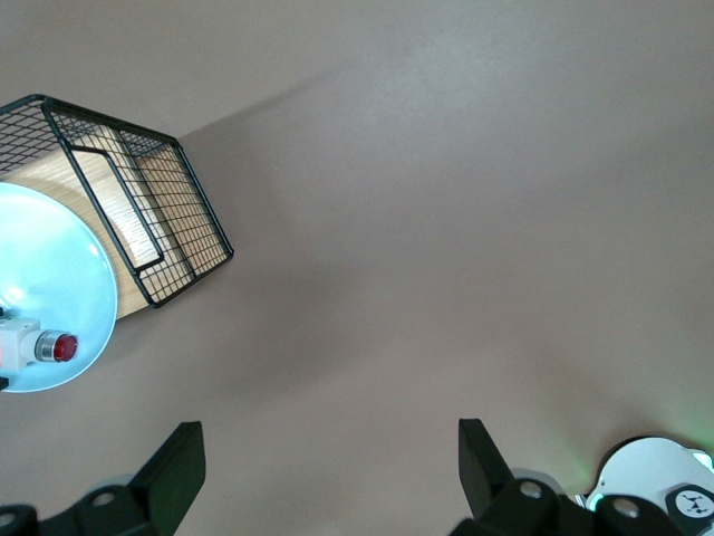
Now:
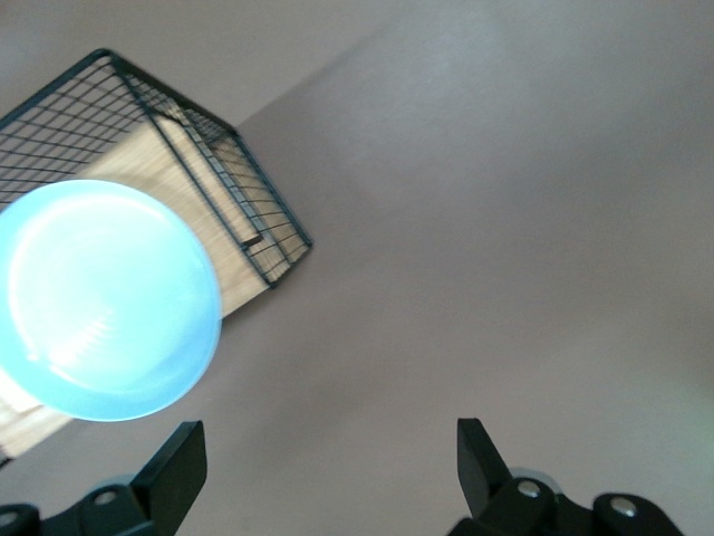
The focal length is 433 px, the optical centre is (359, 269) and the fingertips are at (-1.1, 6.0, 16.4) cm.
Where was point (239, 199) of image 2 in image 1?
[151, 220]
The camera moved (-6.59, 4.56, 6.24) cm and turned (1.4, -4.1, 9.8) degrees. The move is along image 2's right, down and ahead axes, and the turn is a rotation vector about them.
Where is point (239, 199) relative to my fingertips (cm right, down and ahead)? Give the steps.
In image 1: (151, 220)
Lens distortion: small
With the camera's turn undone = (151, 220) rotated by (-1.4, 4.1, -9.8) degrees = (184, 264)
Parallax in y = 264 − 199 = 65 px
Pixels from centre = 264 − 269 = -5 px
Depth = (focal length × move down − pixels from centre × move ahead) ÷ parallax = (433 × 4.56 − (-5) × 6.24) ÷ 65 = (1974.48 − (-31.2)) ÷ 65 = 2005.68 ÷ 65 = 30.9 cm
Right of the camera = (x − centre x) × depth ÷ focal length = (239 − 359) × 30.9 ÷ 433 = -8.6 cm
Down from the camera = (y − centre y) × depth ÷ focal length = (199 − 269) × 30.9 ÷ 433 = -5.0 cm
From the fingertips = (right, down, depth) − fingertips = (-8.6, -5.0, 30.9) − (-1.1, 6.0, 16.4) = (-7.5, -11.0, 14.5) cm
Between the fingers? no
